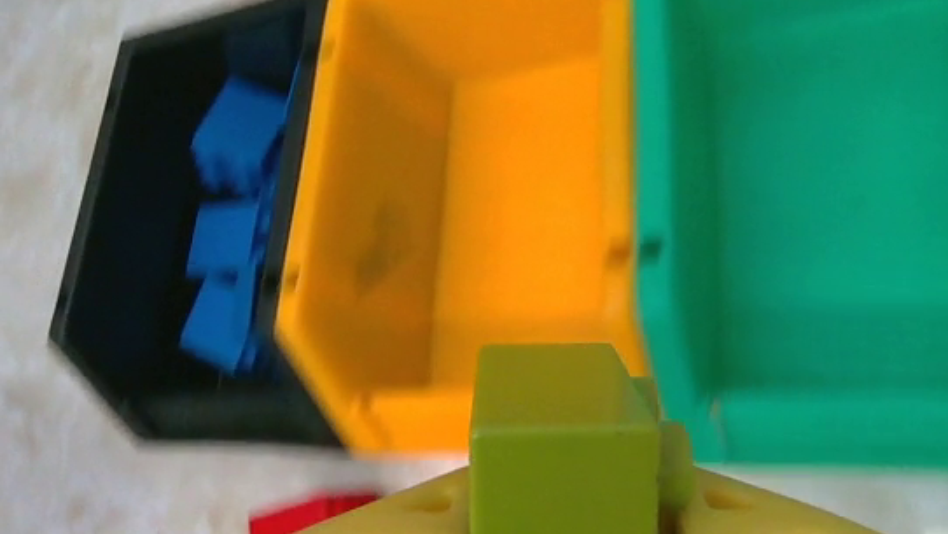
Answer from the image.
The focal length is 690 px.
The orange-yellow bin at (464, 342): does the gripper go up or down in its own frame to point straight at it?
To aim directly at the orange-yellow bin at (464, 342), the end effector must shift, in its own frame, down.

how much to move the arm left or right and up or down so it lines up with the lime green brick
The offset is 0.1 centimeters to the left and 2.5 centimeters up.

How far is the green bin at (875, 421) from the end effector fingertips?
My estimate: 12.6 centimeters.

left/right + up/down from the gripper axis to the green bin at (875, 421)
The sideways and vertical offset from the gripper's axis to the green bin at (875, 421) is 8.5 centimeters to the right and 5.1 centimeters down.

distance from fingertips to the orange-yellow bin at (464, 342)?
Around 19.6 centimeters, I'd say.

